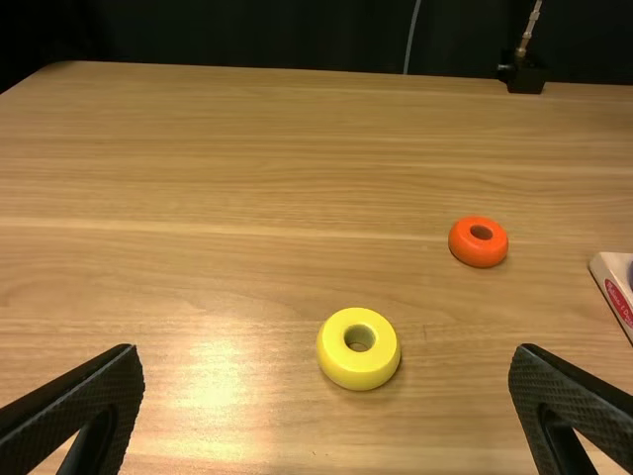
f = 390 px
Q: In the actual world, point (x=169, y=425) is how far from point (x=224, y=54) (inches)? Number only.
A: 20.8
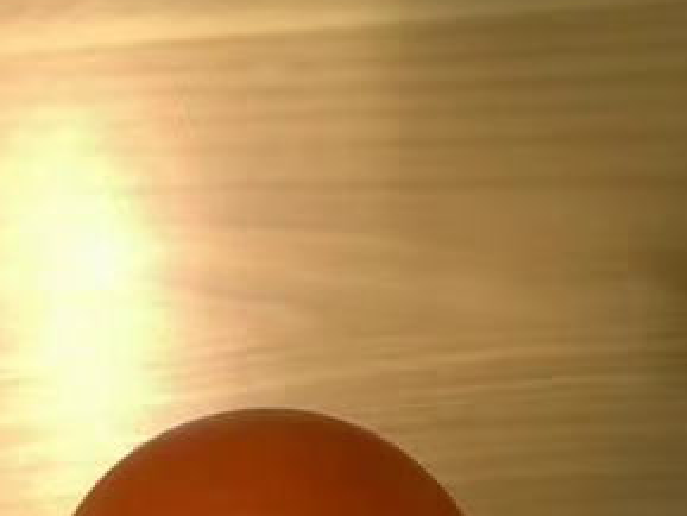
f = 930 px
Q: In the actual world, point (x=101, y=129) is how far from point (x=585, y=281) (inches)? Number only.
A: 5.1
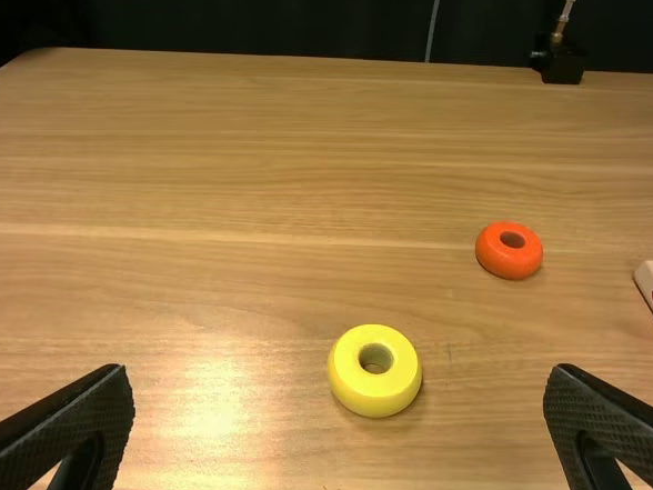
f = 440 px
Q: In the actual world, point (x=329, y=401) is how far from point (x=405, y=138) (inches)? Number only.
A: 11.1
